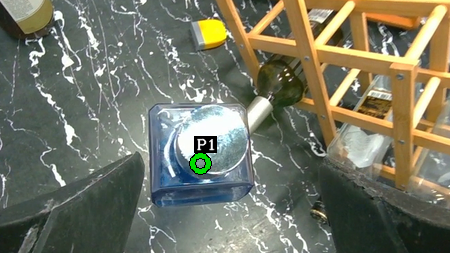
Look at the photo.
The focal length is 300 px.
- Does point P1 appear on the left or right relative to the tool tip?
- It's left for point P1.
